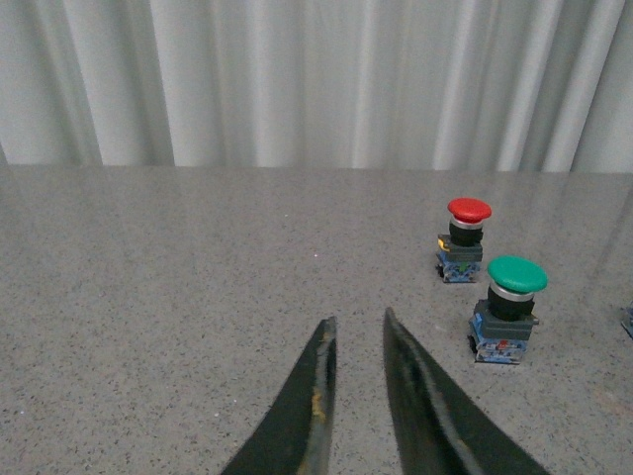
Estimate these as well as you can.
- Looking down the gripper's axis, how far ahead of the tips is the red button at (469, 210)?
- 9.5 inches.
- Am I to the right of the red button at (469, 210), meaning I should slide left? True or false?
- false
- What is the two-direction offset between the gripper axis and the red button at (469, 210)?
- To line the gripper up with the red button at (469, 210) in its own frame, it should move 5.0 inches to the right and 3.3 inches down.
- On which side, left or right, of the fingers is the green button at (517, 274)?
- Going by the photo, right.
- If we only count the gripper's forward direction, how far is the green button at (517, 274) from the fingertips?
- Approximately 5.6 inches.
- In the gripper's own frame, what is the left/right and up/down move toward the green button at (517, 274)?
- Go 5.0 inches to the right and 3.3 inches down.
